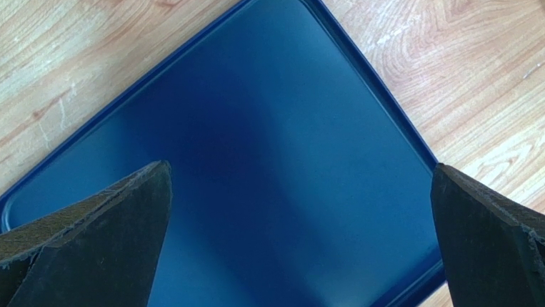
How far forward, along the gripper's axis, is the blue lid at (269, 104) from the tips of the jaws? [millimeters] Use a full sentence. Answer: The approach-axis offset between the TCP and the blue lid at (269, 104) is 70 millimeters.
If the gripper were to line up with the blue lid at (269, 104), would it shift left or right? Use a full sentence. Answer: Relative to the end effector, the blue lid at (269, 104) falls on the left.
